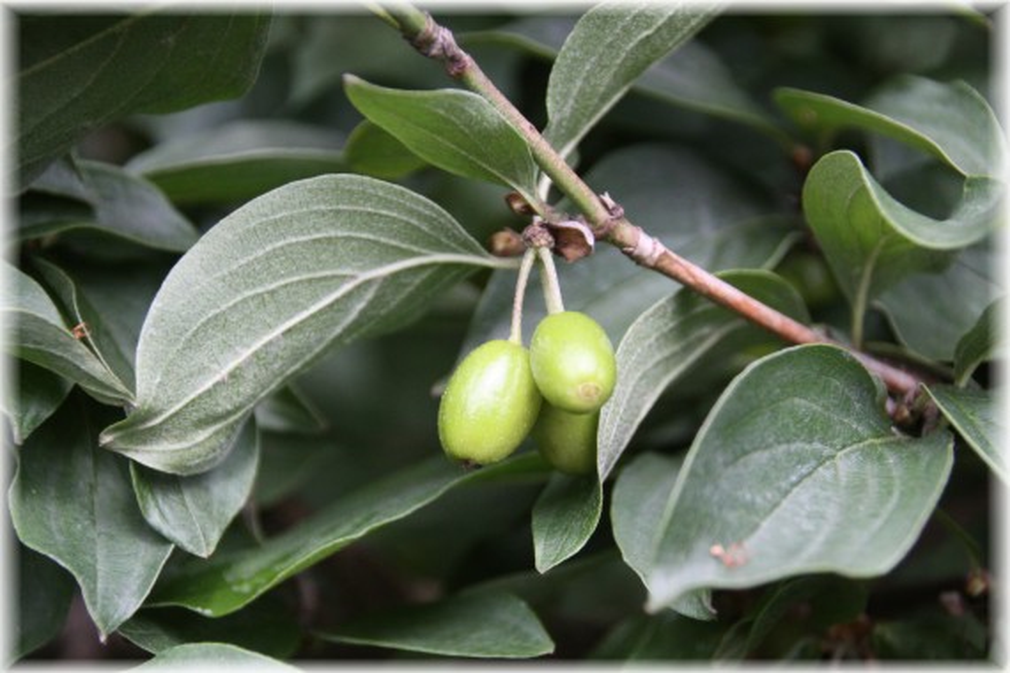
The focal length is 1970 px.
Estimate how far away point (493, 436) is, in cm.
23.1
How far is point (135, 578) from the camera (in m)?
0.247
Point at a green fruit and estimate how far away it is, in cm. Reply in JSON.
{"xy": [488, 404], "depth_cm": 23.1}
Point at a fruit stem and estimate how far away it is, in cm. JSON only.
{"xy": [520, 296], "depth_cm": 23.8}
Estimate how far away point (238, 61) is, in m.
0.254
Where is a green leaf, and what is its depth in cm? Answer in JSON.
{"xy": [279, 307], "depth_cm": 24.1}
